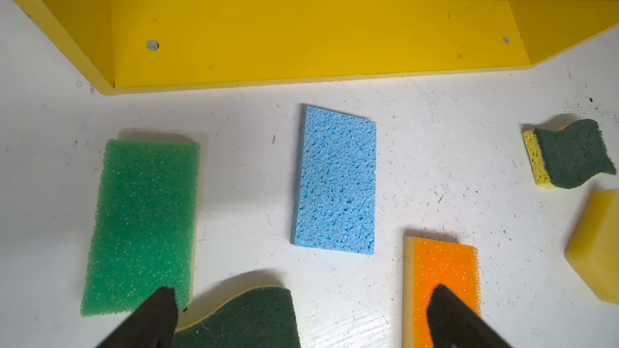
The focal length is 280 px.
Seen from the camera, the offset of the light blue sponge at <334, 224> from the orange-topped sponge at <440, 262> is 10 centimetres to the left, 4 centimetres up and 1 centimetre back.
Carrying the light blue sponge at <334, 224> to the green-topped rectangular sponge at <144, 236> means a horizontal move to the left in the frame.
